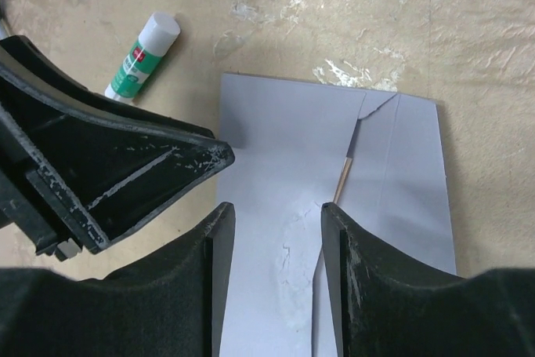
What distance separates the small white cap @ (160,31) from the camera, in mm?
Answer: It's about 218 millimeters away.
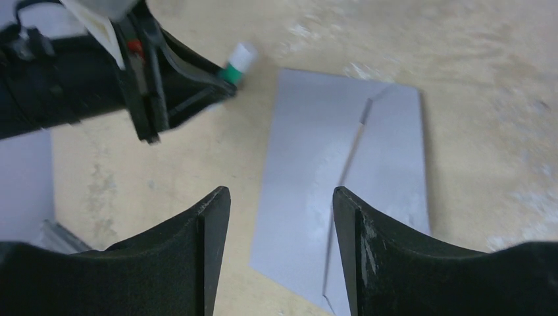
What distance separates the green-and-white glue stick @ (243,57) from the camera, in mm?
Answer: It's about 274 millimeters away.
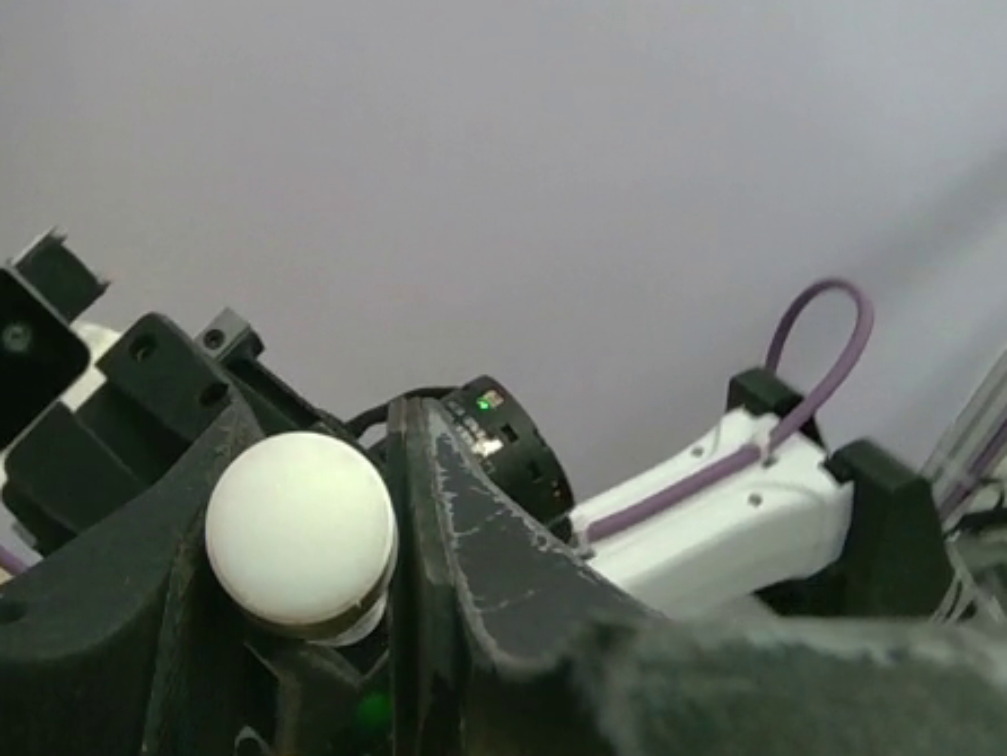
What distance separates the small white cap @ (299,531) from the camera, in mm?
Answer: It's about 92 millimeters away.
